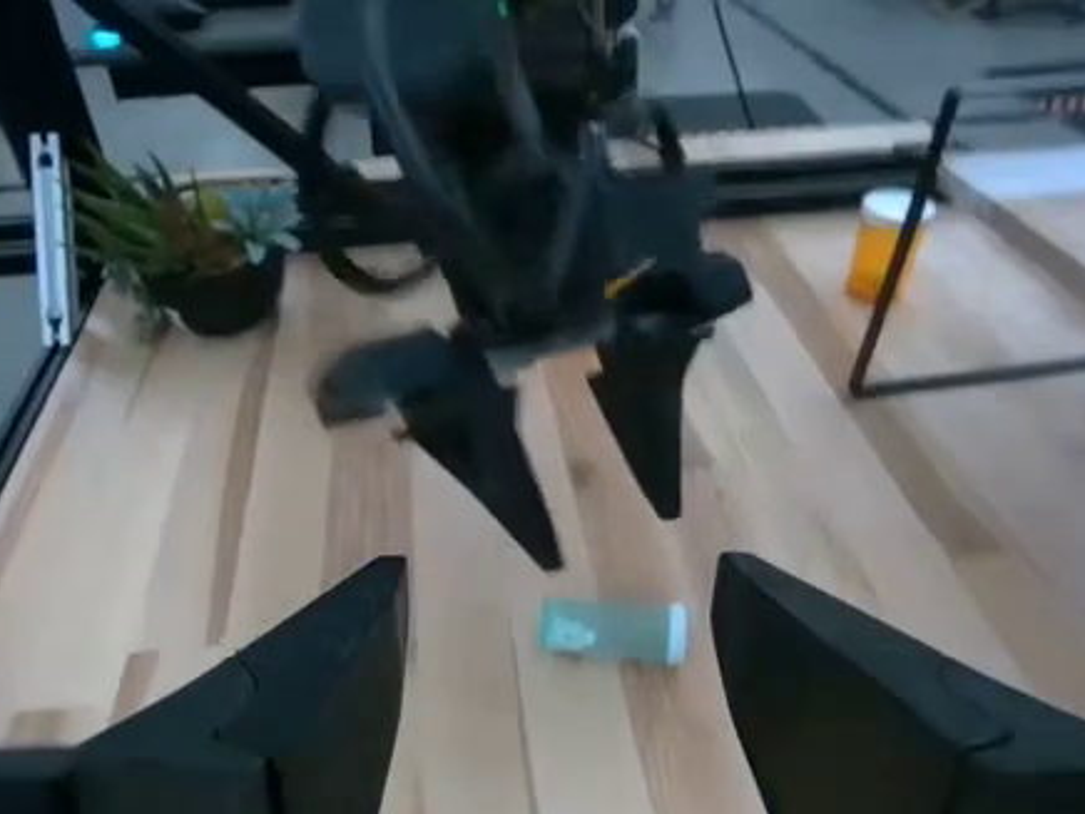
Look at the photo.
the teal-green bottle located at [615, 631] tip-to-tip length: 0.066 metres.
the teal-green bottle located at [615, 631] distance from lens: 0.355 metres.
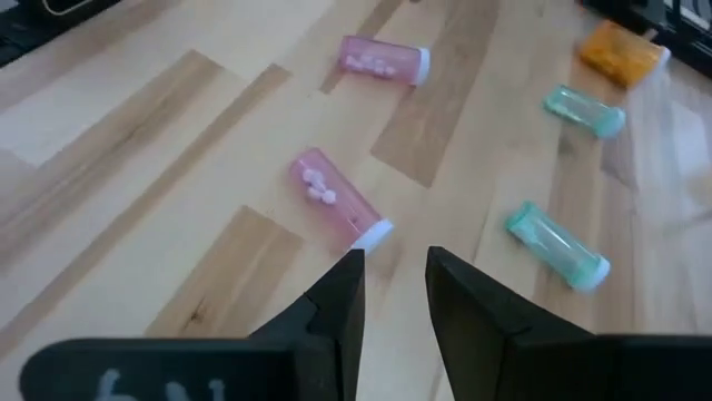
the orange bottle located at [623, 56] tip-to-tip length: 0.071 metres.
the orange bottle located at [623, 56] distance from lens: 0.360 metres.
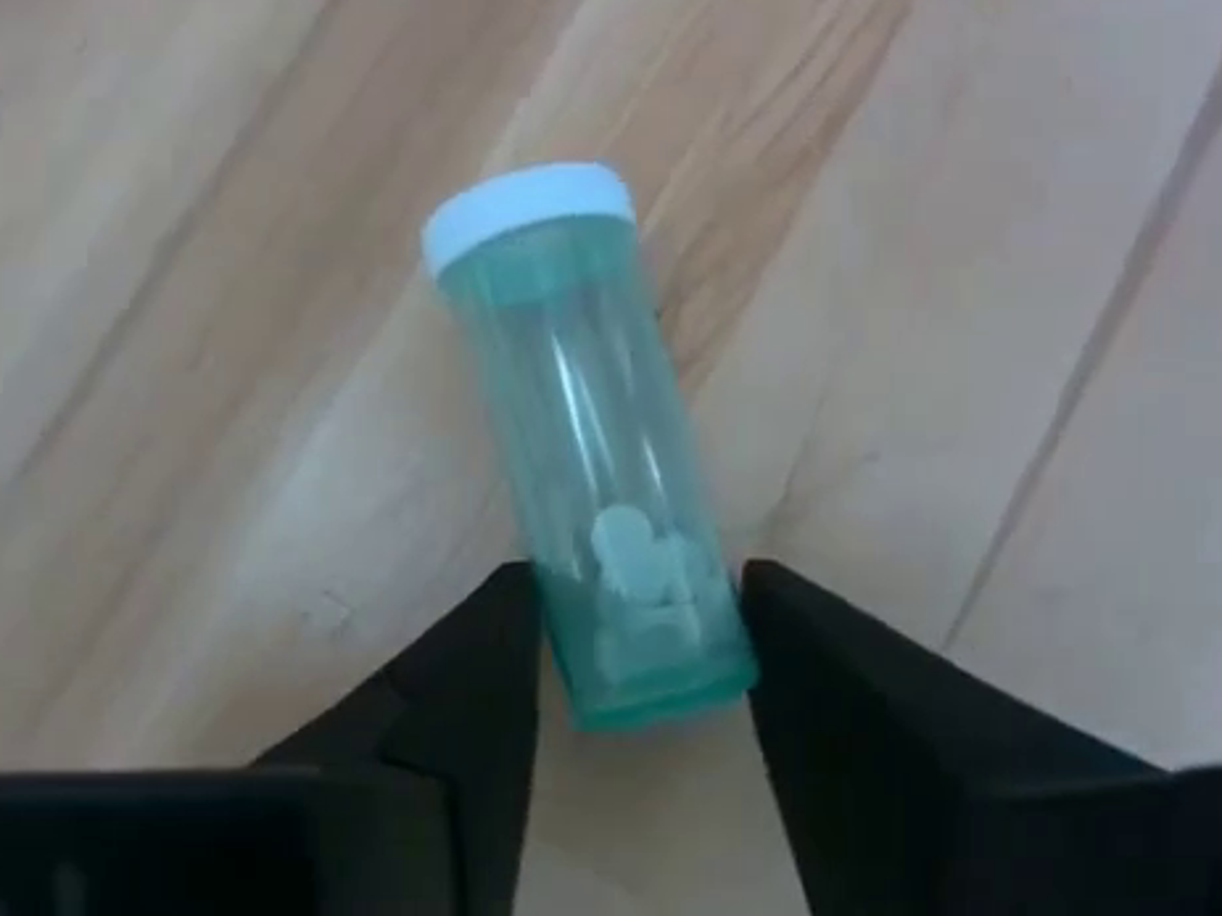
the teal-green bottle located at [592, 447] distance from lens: 0.099 metres.
